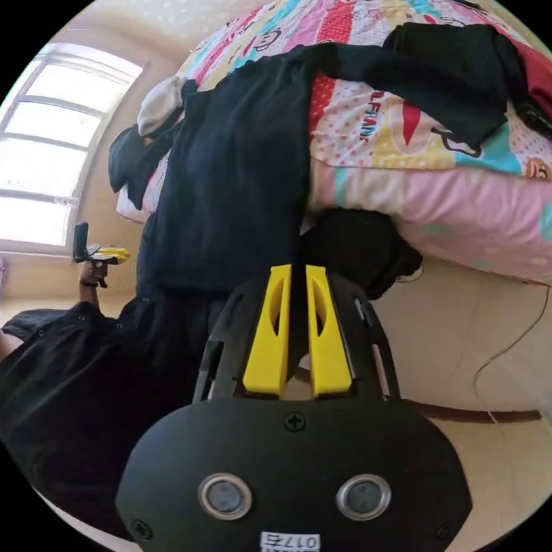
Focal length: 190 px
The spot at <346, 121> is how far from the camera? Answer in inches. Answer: 9.4in
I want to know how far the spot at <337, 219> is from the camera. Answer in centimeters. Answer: 28.5cm
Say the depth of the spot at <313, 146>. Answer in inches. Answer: 10.6in
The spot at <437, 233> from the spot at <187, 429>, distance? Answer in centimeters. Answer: 36.2cm
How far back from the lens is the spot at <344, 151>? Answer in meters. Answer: 0.245m
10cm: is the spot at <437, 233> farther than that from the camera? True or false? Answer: true
